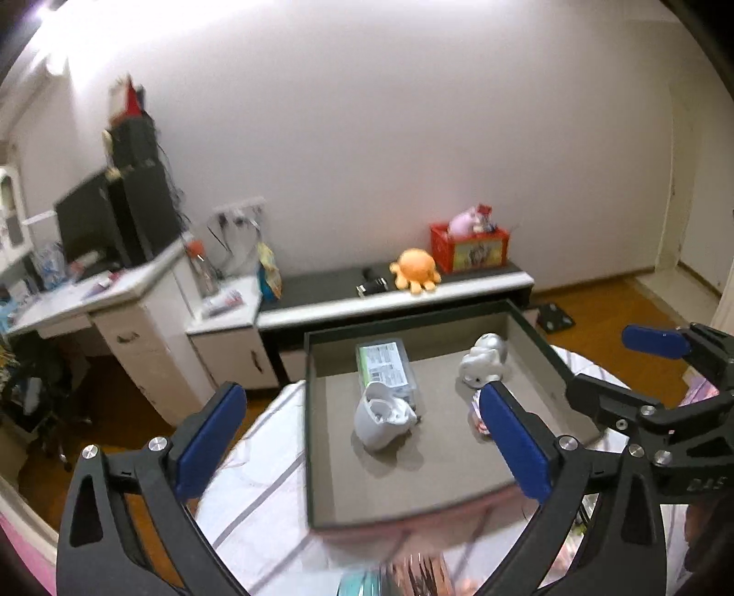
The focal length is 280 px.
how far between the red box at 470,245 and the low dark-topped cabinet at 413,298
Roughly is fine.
Roughly 365 millimeters
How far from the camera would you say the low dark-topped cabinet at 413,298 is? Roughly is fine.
Roughly 1039 millimeters
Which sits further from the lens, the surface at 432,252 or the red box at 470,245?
The surface at 432,252
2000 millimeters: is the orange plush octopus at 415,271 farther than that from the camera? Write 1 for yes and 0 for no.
0
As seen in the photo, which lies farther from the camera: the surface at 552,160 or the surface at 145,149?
The surface at 552,160
